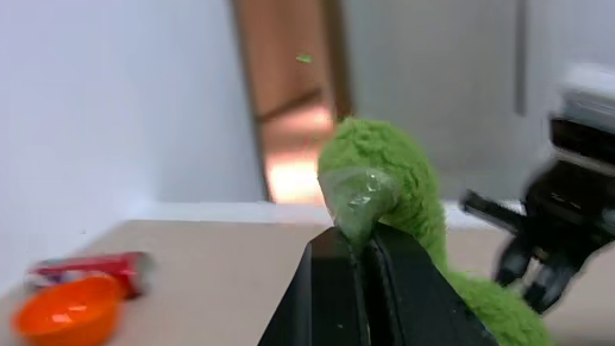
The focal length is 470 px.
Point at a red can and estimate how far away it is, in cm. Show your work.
Pixel: (130, 268)
Edge pixels: (27, 275), (149, 275)
Apparent size = 149 − 27 = 122 px
Real size ≈ 14.5 cm
Distance = focal length × real size / apparent size = 470 × 14.5 / 122 = 55.9 cm
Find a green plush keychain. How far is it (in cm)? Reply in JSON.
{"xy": [376, 174], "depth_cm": 9.2}
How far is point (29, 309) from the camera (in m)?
0.48
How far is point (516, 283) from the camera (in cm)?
27.4
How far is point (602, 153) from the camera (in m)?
0.23
